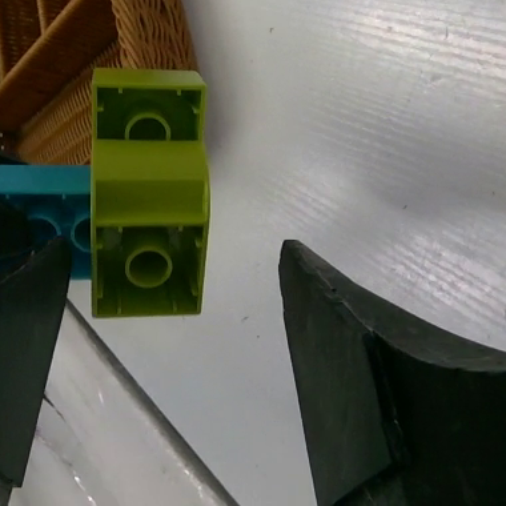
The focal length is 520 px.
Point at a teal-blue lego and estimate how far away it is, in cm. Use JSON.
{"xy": [52, 193], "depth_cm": 15.0}
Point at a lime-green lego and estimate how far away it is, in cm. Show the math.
Position in the image: (149, 160)
Edge pixels: (150, 71), (150, 314)
Size in pixels = 314 − 71 = 243 px
True size ≈ 7.0 cm
Depth = focal length × true size ÷ size in pixels = 520 × 7.0 ÷ 243 = 15.0 cm
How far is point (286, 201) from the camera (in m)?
0.305
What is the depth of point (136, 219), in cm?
13.5
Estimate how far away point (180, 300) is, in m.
0.148
